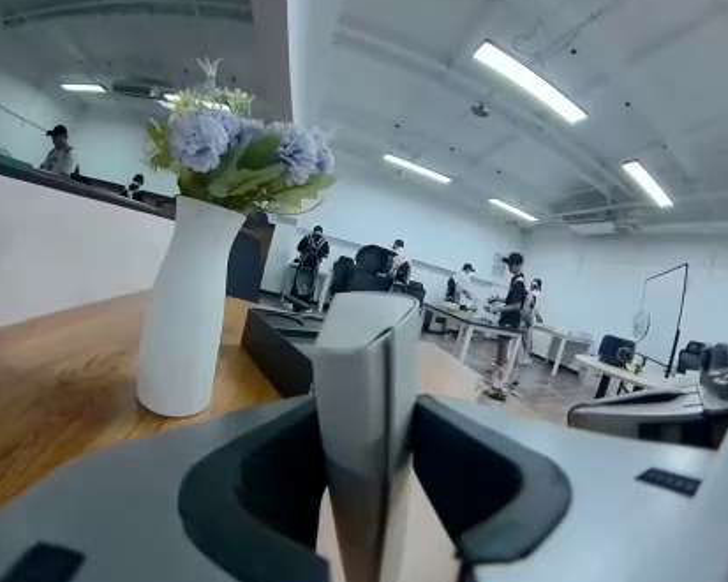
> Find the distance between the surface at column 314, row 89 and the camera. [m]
approx. 2.56m
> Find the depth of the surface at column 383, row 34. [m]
approx. 2.19m
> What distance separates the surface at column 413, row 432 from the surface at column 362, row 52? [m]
approx. 3.57m
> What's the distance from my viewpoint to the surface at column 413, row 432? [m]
approx. 0.09m
